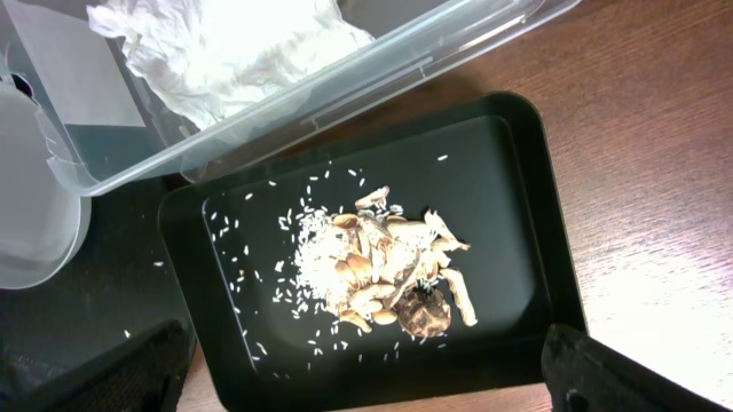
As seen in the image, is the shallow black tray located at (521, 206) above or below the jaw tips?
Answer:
above
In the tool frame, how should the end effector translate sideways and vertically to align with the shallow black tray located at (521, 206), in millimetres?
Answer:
right: 111mm, down: 39mm
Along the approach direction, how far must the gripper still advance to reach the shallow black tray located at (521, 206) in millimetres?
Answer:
168mm
